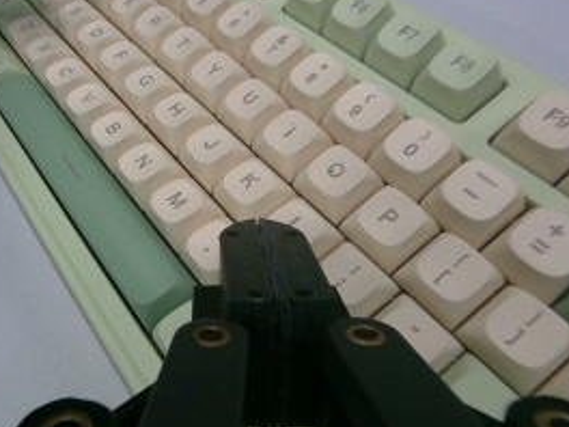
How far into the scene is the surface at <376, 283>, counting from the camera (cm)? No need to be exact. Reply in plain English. The camera is 11 cm from the surface at <376, 283>.
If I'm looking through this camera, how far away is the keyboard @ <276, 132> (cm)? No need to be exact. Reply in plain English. It's 14 cm away.
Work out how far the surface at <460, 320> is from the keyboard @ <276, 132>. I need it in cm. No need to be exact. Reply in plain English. Roughly 7 cm.
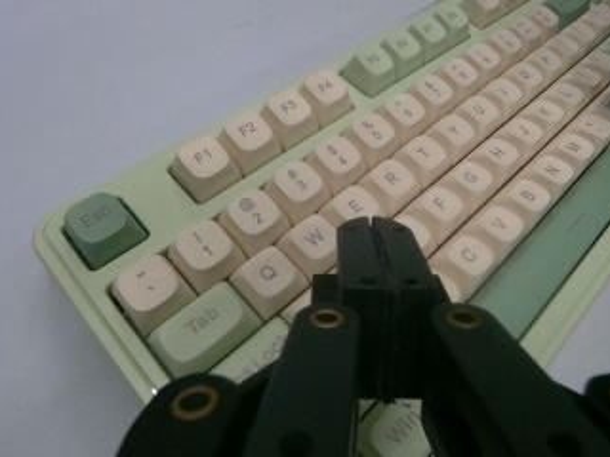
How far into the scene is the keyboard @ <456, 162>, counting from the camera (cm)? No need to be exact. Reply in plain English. The camera is 16 cm from the keyboard @ <456, 162>.
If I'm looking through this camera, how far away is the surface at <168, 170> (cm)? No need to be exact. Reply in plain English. It's 15 cm away.
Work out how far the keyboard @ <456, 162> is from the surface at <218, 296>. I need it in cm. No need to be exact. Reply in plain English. Roughly 10 cm.
